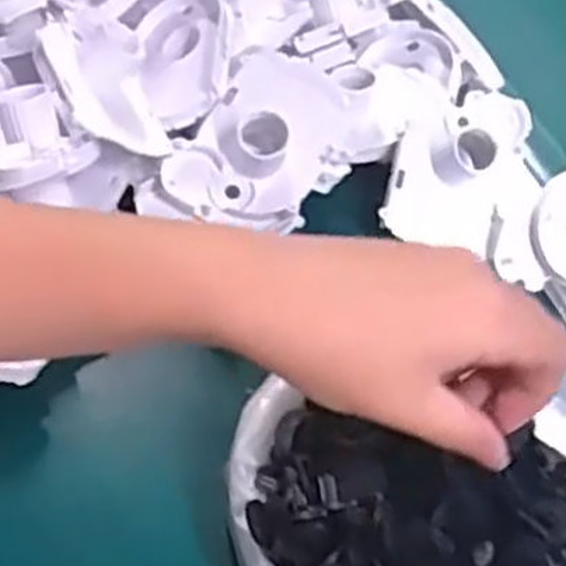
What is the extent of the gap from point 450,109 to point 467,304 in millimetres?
249

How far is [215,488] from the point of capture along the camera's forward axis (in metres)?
0.419

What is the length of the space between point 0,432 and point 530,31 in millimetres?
1550

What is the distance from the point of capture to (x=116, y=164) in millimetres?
463

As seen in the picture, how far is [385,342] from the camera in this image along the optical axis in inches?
11.97

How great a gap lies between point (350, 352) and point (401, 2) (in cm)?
33.9

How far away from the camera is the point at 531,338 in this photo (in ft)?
1.028

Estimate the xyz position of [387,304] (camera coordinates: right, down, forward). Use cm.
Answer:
(3.3, 0.7, 30.7)

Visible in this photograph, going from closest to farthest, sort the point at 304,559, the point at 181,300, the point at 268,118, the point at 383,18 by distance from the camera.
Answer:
the point at 181,300, the point at 304,559, the point at 268,118, the point at 383,18

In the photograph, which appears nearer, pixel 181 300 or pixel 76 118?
pixel 181 300

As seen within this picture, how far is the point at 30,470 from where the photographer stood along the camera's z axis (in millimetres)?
405

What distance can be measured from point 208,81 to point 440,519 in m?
0.249

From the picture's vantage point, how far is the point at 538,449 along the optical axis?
40.6 centimetres

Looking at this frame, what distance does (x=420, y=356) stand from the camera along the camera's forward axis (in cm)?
30.6

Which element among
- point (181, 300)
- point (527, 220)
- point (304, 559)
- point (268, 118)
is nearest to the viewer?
point (181, 300)

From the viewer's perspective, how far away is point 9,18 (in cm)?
53.2

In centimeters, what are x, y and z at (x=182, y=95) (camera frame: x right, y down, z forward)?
(-5.3, -9.7, 49.7)

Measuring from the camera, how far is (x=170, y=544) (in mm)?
401

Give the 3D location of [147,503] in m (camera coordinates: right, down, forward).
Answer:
(-0.061, 0.099, 0.412)

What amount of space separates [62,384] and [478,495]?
194 millimetres

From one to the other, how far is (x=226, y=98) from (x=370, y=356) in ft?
0.752

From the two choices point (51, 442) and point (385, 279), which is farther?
point (51, 442)

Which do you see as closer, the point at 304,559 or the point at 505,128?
the point at 304,559
